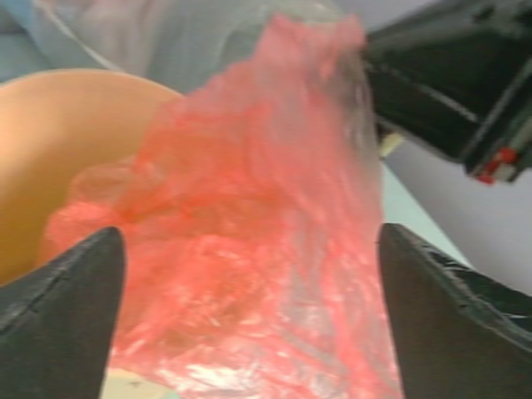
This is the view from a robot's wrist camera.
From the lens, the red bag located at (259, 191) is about 26.9cm away.
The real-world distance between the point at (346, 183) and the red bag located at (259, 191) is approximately 4.6cm.
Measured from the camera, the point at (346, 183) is 24.4cm away.
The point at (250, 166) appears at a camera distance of 26.3cm.
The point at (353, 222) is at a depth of 25.2cm.
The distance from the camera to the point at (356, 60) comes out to 22.9cm.
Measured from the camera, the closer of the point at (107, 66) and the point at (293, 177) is the point at (293, 177).
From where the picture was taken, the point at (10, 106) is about 38.4cm away.
